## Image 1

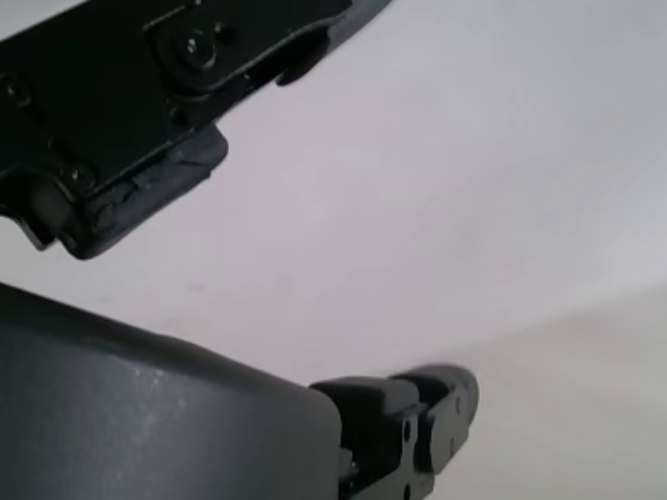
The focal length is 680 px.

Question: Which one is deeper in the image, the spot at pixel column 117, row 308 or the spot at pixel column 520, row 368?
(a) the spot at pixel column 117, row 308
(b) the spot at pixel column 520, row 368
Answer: b

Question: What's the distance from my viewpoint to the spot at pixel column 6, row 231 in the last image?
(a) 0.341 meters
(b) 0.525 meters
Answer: a

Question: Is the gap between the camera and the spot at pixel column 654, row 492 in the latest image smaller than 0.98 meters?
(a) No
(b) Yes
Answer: b

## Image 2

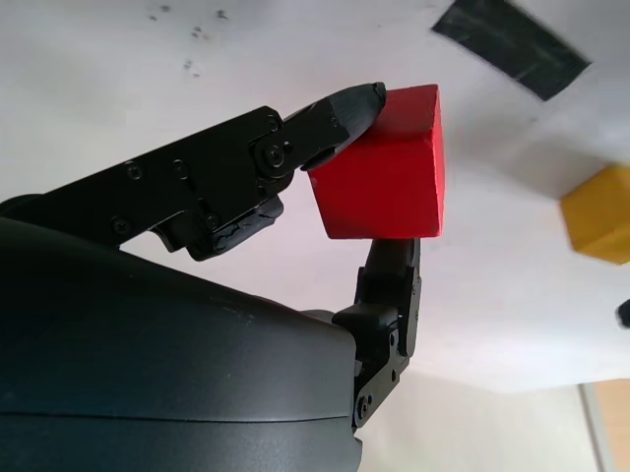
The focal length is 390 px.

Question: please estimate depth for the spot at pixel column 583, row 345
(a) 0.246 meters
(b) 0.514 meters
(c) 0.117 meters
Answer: b

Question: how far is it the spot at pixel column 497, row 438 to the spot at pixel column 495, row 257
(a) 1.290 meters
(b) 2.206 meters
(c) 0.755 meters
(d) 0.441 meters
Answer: c

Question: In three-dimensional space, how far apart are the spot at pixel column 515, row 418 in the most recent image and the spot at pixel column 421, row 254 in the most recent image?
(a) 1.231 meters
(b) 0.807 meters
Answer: b

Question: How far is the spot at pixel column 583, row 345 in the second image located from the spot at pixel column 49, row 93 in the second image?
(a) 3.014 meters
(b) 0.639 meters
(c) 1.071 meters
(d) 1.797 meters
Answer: b

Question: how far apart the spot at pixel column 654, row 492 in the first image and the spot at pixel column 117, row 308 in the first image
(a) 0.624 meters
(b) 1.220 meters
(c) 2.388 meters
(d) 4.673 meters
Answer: a

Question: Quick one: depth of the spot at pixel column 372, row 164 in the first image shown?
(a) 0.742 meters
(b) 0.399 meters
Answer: b

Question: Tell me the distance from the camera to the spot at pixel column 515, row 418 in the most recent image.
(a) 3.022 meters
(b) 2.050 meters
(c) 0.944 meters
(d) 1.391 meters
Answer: c

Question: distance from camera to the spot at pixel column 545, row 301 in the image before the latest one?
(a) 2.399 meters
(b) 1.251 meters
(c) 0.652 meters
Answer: c

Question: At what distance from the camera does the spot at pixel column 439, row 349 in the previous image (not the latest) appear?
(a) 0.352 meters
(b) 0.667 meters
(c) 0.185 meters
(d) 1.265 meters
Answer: b

